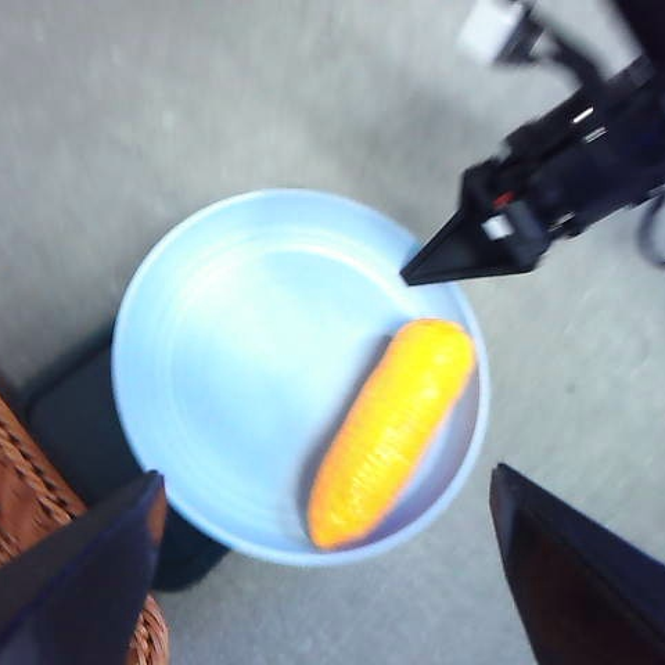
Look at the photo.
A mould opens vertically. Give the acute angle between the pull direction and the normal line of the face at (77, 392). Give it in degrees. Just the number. 3
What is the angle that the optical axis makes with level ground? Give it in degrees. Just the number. 61
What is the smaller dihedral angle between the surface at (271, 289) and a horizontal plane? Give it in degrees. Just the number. 4
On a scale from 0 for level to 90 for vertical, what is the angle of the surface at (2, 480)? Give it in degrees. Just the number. 61
